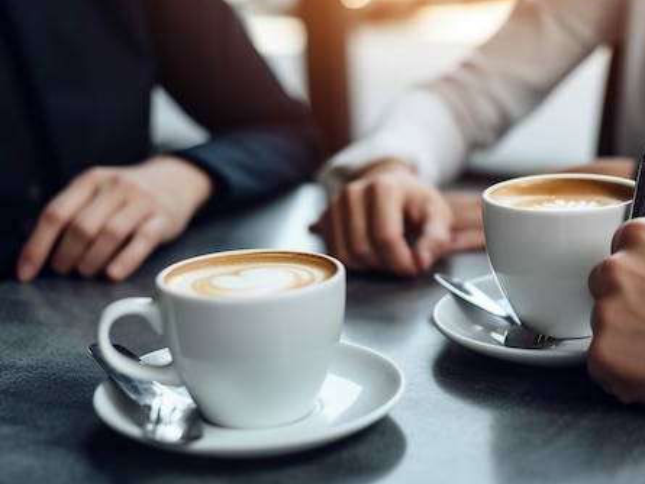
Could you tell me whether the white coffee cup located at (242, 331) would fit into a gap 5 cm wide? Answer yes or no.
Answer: No
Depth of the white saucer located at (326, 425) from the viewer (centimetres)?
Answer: 68.1 cm
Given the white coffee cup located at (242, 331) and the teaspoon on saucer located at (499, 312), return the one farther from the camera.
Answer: The teaspoon on saucer
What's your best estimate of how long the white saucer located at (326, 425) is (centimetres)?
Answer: 14.0 cm
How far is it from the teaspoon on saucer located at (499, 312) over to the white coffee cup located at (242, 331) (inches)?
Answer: 8.1 in
